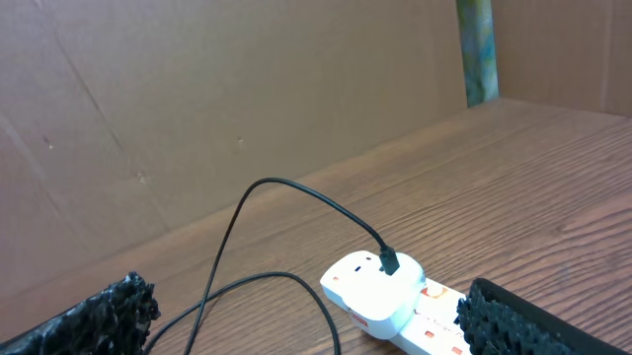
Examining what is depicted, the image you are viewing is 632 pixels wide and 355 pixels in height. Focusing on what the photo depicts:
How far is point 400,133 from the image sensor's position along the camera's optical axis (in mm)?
669

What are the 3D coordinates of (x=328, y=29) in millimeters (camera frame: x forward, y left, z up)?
(568, -27, 262)

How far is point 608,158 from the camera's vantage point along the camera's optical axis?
1.304 ft

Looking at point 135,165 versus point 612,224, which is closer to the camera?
point 612,224

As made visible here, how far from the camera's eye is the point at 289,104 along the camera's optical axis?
59.6cm

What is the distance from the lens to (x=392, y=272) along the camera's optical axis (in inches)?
10.36

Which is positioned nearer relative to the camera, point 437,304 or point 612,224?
point 437,304

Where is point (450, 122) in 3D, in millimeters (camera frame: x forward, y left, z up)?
(649, -280, 108)

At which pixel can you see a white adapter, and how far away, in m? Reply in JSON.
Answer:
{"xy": [375, 286], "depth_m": 0.266}

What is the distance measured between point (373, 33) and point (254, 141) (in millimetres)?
299

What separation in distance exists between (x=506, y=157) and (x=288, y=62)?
1.267 ft

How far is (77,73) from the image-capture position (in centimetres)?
50.4

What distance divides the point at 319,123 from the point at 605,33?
45.0 cm

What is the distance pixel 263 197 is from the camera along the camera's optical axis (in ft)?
2.032

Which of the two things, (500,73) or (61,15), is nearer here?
(61,15)

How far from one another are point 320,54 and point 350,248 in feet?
1.174

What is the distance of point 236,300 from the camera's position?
15.19 inches

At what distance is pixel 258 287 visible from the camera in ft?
1.291
